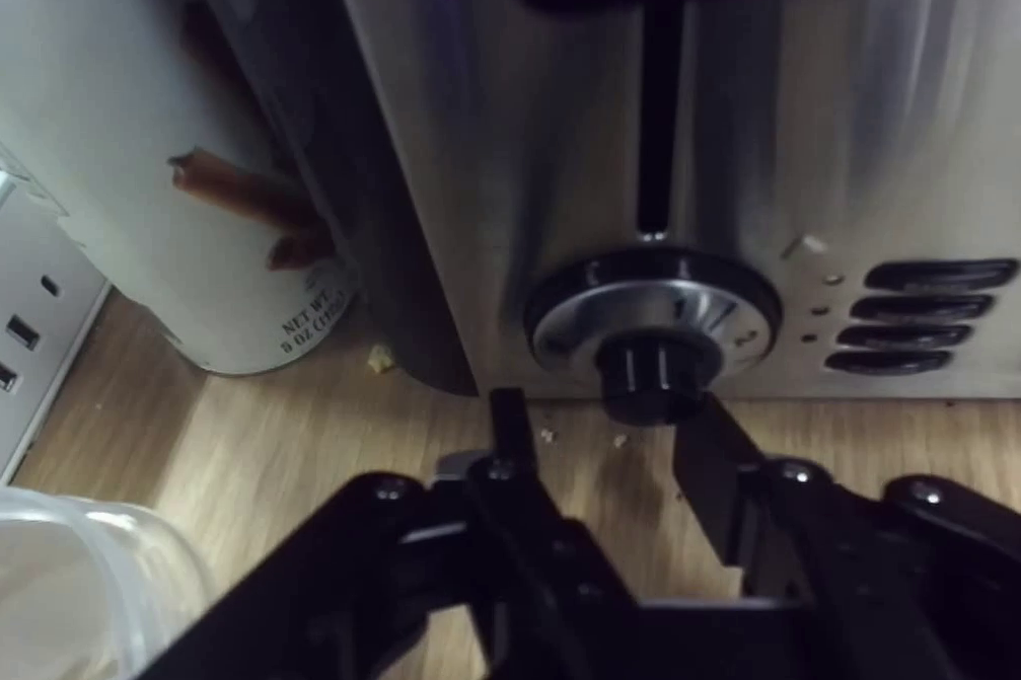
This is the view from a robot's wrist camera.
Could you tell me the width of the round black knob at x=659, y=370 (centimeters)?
2.4 centimeters
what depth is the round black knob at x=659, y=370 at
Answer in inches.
5.6 inches
